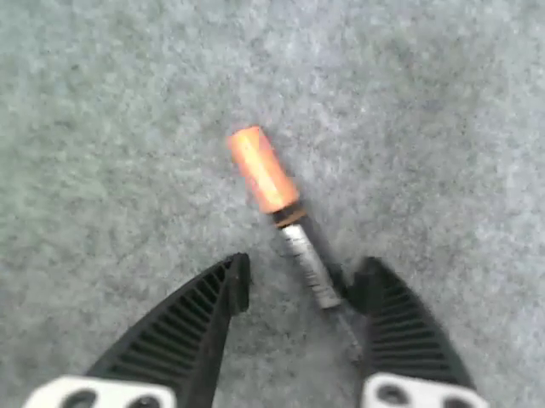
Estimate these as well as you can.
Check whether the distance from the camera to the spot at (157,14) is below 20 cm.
Yes

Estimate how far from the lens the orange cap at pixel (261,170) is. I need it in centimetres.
10.4 cm

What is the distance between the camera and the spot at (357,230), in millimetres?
111 mm

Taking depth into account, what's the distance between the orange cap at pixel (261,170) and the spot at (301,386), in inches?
2.4 in

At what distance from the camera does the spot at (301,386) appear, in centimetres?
10.9 cm

